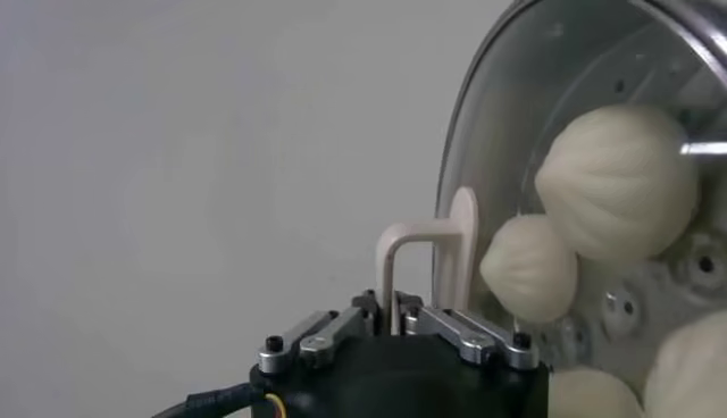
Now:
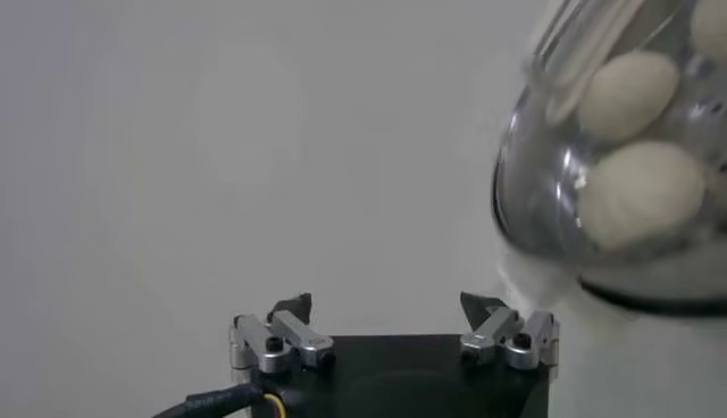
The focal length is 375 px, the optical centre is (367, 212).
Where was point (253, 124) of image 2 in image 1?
[197, 329]
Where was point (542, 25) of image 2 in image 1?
[440, 116]
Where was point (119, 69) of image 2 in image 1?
[46, 332]
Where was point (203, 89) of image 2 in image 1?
[135, 316]
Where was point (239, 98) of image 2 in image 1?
[172, 310]
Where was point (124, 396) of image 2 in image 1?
out of view
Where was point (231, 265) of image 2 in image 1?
out of view
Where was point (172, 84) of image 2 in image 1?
[102, 325]
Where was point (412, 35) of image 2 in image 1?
[316, 181]
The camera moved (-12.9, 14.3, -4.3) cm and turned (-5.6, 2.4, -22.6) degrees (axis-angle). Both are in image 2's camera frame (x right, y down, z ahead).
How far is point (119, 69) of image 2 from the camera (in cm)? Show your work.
Same point in image 1: (46, 332)
Lens distortion: small
With the camera's turn undone = (46, 332) rotated by (5.6, -2.4, 22.6) degrees = (6, 160)
Disparity in x = 6 − 119 = -113 px
Pixels from centre = 6 − 367 = -361 px
Depth = (focal length × move right − pixels from centre × move ahead) ÷ disparity = (375 × (-12.9) − (-361) × (-4.3)) ÷ (-113) = (-4837.5 − 1552.3) ÷ (-113) = -6389.8 ÷ (-113) = 56.5 cm
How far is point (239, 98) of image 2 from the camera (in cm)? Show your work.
Same point in image 1: (172, 310)
Lens distortion: small
With the camera's turn undone = (172, 310) rotated by (5.6, -2.4, 22.6) degrees = (138, 189)
Disparity in x = 138 − 239 = -101 px
Pixels from centre = 138 − 367 = -229 px
Depth = (focal length × move right − pixels from centre × move ahead) ÷ disparity = (375 × (-12.9) − (-229) × (-4.3)) ÷ (-101) = (-4837.5 − 984.7) ÷ (-101) = -5822.2 ÷ (-101) = 57.6 cm
